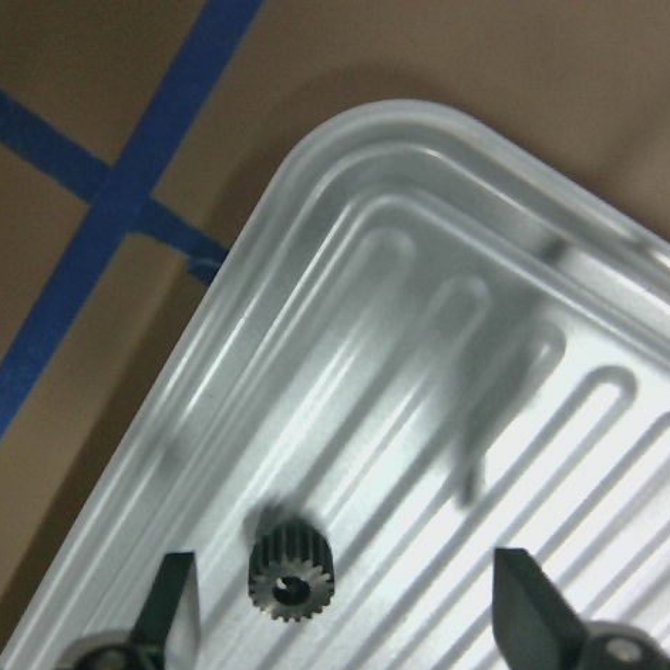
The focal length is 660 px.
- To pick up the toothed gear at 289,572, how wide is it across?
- 2.1 cm
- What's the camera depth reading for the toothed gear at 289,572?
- 16.2 cm
